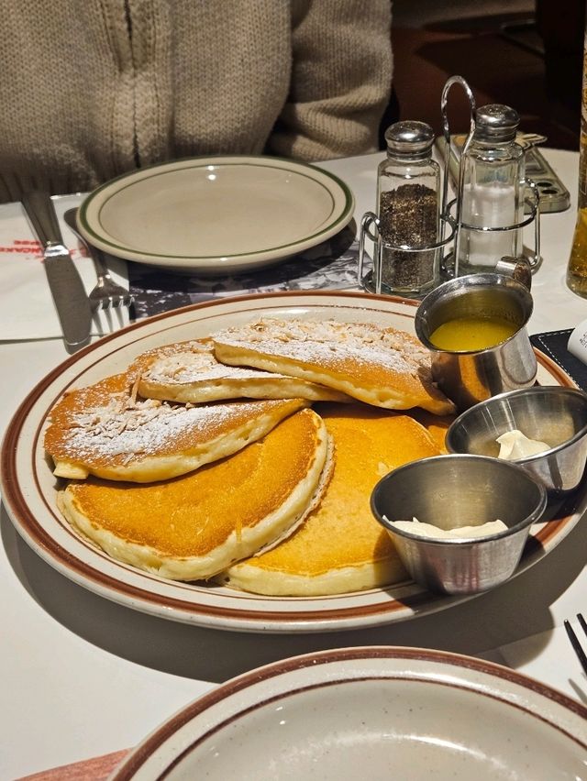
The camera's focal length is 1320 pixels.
<question>Compare the depth of pixel (126,663) and the metal fork at (105,280). Which is farther?</question>
<answer>metal fork at (105,280)</answer>
<question>Compare the depth of pixel (79,511) and pixel (312,100). Which is farther?</question>
<answer>pixel (312,100)</answer>
<question>is the camera less than 1 m away from pixel (567,599)</question>
<answer>Yes.</answer>
<question>Judging from the image, how far is pixel (567,599) from pixel (312,100)? In m, please. Number only.</question>
<answer>0.816</answer>
<question>Compute the norm of the vector from the metal fork at (105,280) to pixel (79,511). In m, please. Number only.</question>
<answer>0.310</answer>
